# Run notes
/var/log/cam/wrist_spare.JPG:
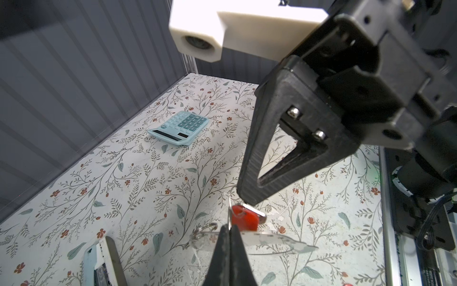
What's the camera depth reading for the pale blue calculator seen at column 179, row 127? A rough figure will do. 19 inches
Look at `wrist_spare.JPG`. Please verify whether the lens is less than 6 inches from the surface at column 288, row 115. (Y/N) Y
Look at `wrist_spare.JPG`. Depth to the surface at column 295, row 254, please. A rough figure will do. 10 inches
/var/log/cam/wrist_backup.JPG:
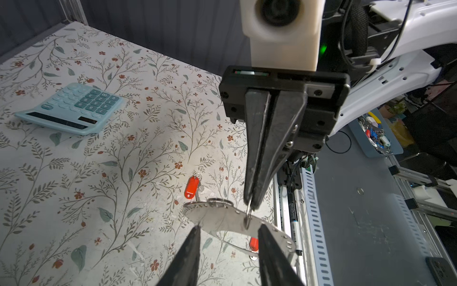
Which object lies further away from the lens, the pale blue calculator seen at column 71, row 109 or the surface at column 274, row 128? the pale blue calculator seen at column 71, row 109
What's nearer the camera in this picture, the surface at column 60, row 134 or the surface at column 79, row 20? the surface at column 60, row 134
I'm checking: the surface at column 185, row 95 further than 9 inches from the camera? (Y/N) Y
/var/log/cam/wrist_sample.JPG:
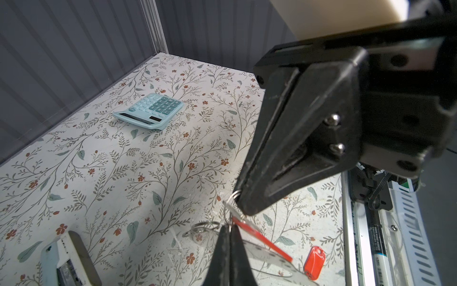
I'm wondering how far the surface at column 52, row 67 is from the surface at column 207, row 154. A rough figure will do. 18 inches
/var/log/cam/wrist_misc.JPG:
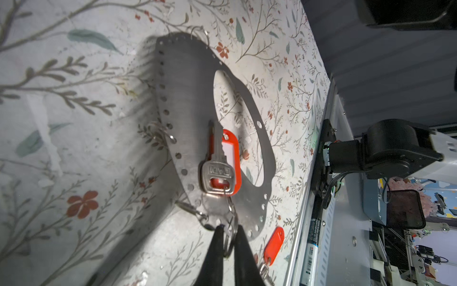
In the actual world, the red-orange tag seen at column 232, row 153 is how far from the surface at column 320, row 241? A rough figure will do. 11 inches
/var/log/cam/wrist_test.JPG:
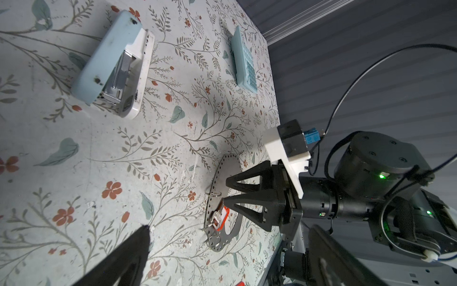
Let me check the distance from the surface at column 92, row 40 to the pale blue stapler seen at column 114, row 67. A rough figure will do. 2 inches
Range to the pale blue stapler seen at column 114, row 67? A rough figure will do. 6 inches
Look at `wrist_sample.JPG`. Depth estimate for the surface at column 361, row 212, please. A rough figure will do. 12 inches
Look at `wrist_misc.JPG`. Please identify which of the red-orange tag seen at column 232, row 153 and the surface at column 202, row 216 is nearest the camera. the surface at column 202, row 216
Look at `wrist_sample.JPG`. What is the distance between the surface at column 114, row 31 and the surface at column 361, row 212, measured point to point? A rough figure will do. 32 inches
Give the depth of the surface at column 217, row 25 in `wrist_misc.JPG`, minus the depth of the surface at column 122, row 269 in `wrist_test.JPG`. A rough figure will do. 5 inches
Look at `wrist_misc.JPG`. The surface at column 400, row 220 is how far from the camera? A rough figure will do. 64 inches
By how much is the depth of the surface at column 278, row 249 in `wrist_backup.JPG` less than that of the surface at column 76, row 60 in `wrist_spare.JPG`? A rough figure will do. 14 inches
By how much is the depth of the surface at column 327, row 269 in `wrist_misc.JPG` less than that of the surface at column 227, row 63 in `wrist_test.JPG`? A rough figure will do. 3 inches
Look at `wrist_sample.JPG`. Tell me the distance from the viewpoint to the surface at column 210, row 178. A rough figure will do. 14 inches
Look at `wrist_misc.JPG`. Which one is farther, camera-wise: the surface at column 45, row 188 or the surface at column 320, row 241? the surface at column 320, row 241
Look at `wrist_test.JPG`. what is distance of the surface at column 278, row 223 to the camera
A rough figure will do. 9 inches
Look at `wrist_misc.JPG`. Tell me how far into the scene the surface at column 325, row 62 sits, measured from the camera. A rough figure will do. 20 inches
